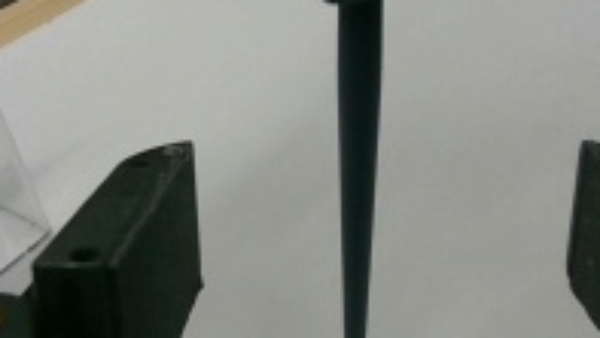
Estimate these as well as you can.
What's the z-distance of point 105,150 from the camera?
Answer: 325 millimetres
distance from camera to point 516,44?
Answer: 372 millimetres
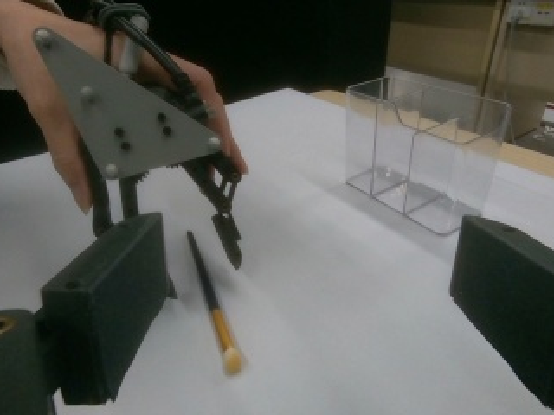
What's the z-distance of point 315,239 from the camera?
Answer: 328 millimetres
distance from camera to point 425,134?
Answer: 293 millimetres
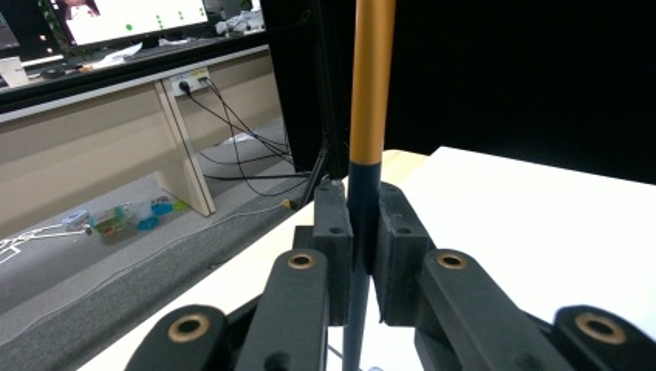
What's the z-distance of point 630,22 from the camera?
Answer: 682 millimetres
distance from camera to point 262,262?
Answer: 373 millimetres
